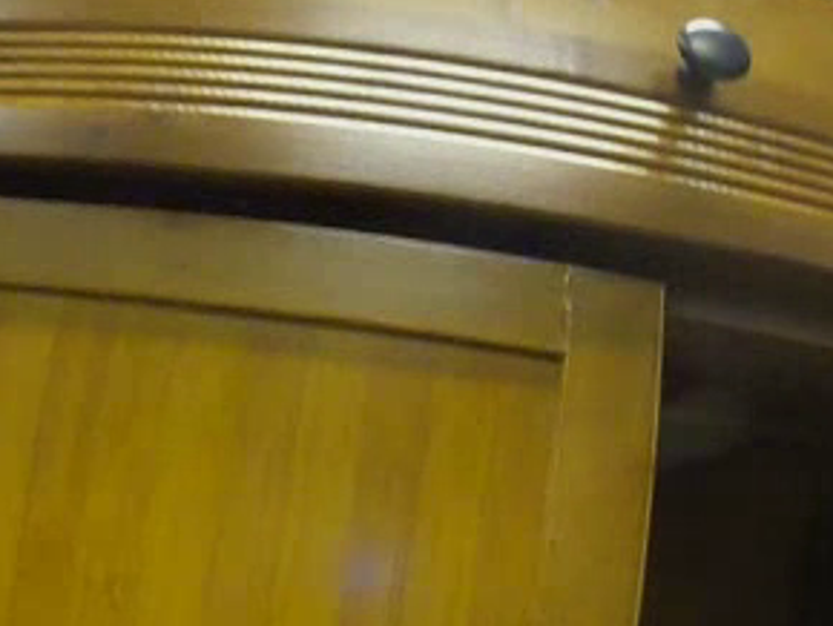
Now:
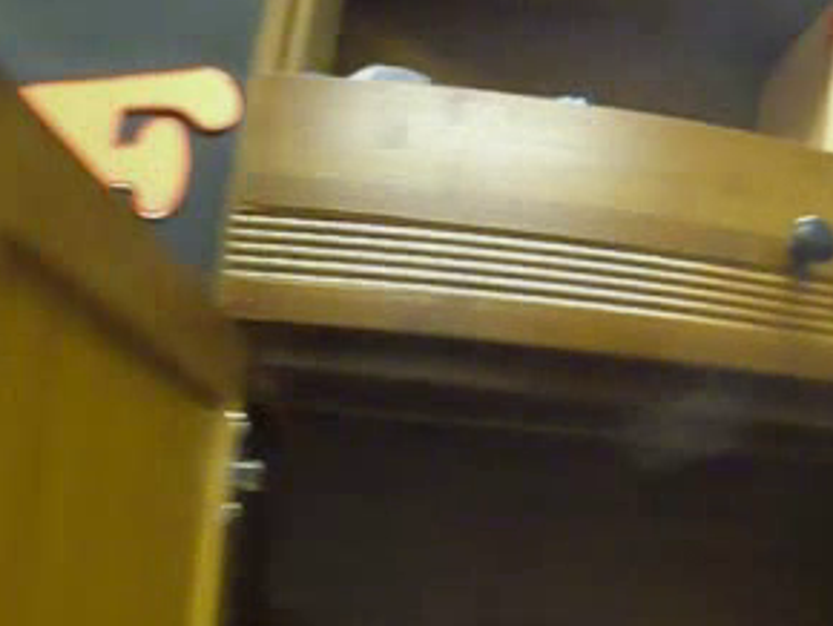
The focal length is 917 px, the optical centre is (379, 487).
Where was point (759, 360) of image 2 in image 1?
[629, 215]
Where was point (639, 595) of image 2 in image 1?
hidden
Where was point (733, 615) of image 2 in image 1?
[649, 621]
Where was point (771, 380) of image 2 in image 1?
[650, 248]
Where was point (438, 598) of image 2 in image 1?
hidden
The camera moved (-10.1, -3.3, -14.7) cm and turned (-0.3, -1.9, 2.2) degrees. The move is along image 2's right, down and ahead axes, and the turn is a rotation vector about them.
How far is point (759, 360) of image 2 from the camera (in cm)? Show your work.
Match in image 1: (629, 215)
Lens distortion: too large to triangulate
Estimated depth: about 41.9 cm
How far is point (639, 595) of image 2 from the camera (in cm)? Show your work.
Match in image 1: hidden, so can't triangulate
Estimated depth: about 78.7 cm
